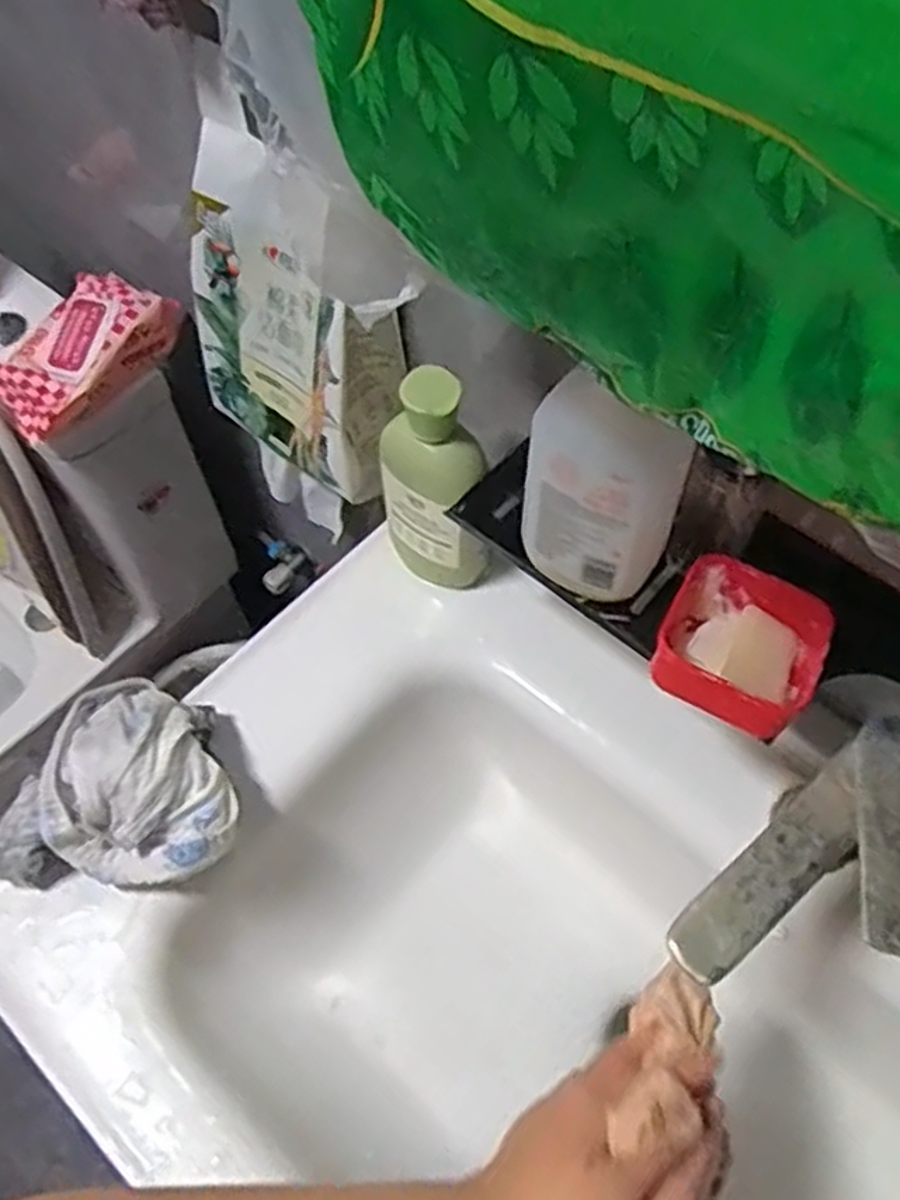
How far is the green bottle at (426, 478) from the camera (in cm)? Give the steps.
Endpoints: (429, 364), (436, 586)
Physical size ≈ 16.6 cm
Size in pixels = √((436 - 429)² + (586 - 364)²) = 222 px
Focal length ≈ 880 px
Depth = focal length × physical size / size in pixels = 880 × 16.6 / 222 = 65.8 cm
